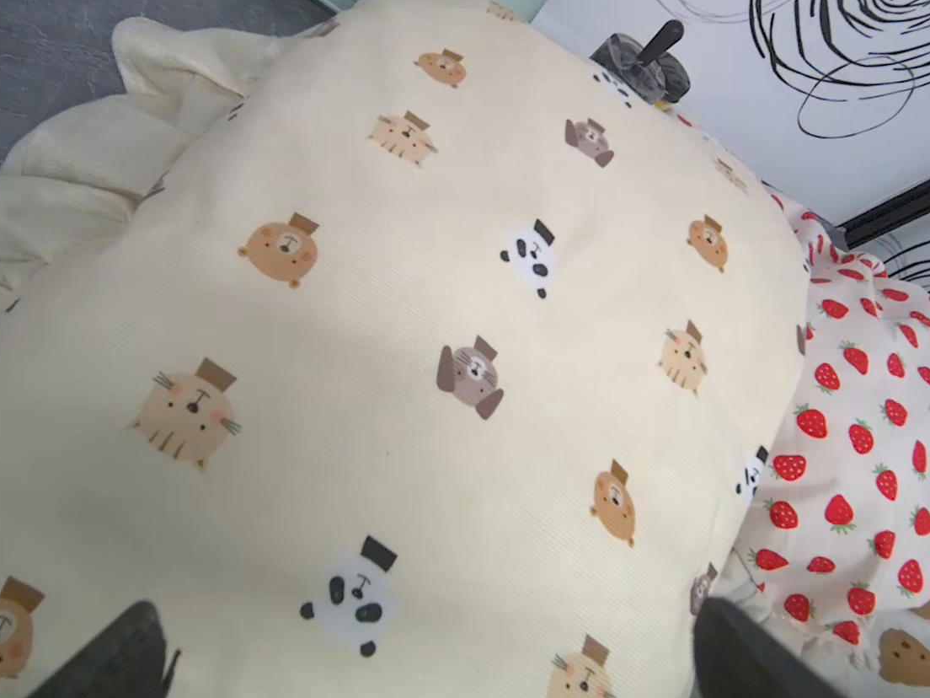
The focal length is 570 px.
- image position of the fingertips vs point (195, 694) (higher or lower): higher
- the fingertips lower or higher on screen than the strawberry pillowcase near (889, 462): lower
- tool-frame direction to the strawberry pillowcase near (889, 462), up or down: down
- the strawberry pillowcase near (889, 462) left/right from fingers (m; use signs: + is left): -0.273
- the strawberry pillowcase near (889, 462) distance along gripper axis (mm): 192
